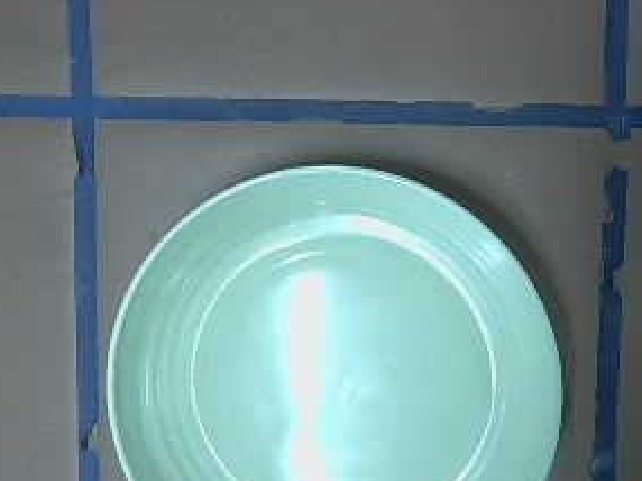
- What distance is the point at (x=178, y=169) from the camera at? Give it in m.
- 0.490 meters.
- What distance is the point at (x=602, y=151) from the camera at? Give it in m.
- 0.456 meters.
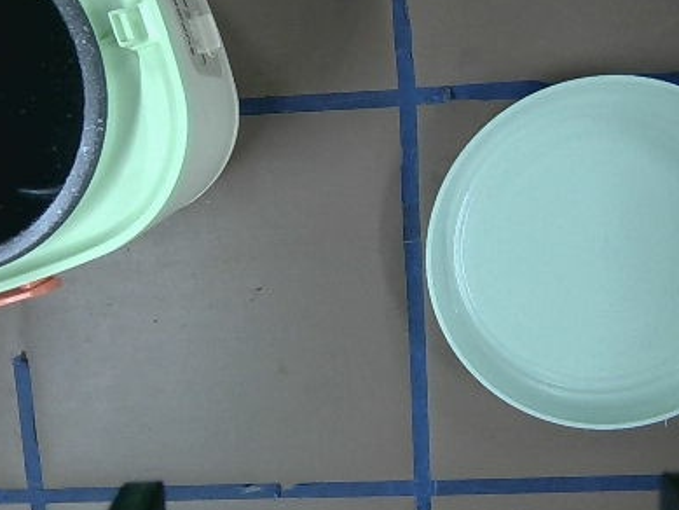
- What distance is the point at (x=349, y=503) from the camera at? Give it in m.
- 0.519 meters.
- What distance is the point at (x=432, y=254) from the camera at? Give it in m.
- 0.462 meters.
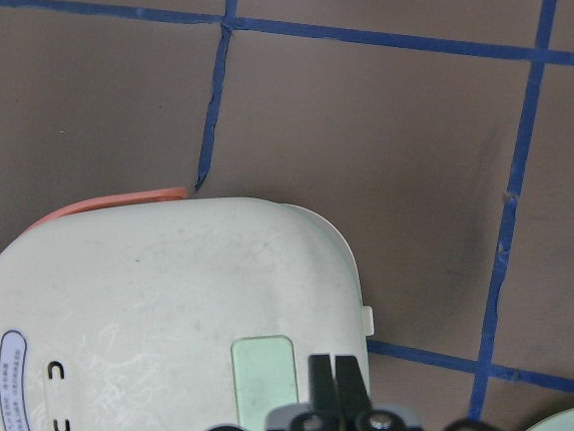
- What distance is the point at (x=450, y=208) from the camera at? Give it in m.
- 0.352 meters.
- What distance is the point at (x=233, y=99) from the camera at? Give it in m.
- 0.382 meters.
